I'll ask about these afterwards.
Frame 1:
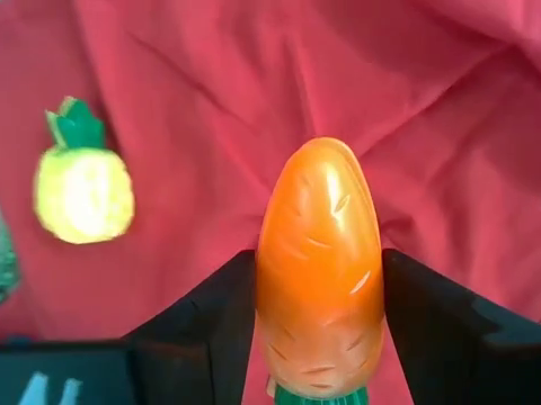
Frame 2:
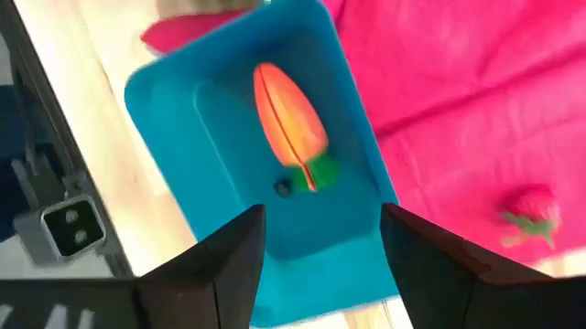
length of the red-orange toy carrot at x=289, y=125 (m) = 0.093
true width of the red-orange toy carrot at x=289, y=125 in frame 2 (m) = 0.037
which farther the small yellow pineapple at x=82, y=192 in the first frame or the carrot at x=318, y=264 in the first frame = small yellow pineapple
